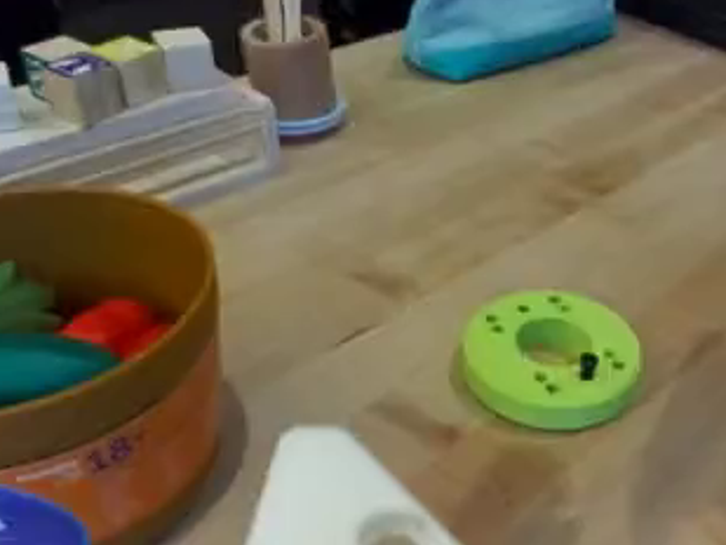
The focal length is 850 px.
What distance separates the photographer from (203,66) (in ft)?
1.869

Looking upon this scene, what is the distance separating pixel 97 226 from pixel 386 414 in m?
0.149

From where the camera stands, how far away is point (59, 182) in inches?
20.54

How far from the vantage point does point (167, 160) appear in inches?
21.87

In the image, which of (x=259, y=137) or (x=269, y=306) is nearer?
(x=269, y=306)

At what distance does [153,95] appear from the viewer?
560 mm

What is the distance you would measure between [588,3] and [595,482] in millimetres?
526

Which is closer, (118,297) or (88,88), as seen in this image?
(118,297)

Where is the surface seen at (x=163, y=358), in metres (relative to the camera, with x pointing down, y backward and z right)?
(0.029, -0.298, -0.065)

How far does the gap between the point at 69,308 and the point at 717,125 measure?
496mm

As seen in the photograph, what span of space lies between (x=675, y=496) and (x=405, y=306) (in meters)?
0.180

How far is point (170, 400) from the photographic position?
0.309 metres

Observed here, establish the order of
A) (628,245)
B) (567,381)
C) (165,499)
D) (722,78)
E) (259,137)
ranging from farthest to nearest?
(722,78), (259,137), (628,245), (567,381), (165,499)

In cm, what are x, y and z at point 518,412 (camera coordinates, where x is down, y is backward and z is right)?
(6.4, -38.2, 7.1)

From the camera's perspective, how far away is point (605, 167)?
595mm

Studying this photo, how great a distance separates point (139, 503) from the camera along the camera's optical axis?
32.2 cm

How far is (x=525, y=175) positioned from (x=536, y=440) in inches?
9.92

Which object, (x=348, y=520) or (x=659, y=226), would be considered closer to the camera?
(x=348, y=520)

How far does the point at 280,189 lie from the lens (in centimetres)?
57.5

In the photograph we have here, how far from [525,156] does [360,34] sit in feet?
8.458

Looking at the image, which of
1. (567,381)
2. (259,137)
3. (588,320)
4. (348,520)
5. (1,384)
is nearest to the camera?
(348,520)

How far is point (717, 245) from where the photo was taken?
1.674 ft

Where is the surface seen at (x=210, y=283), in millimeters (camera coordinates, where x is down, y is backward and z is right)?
(4, -320, -53)
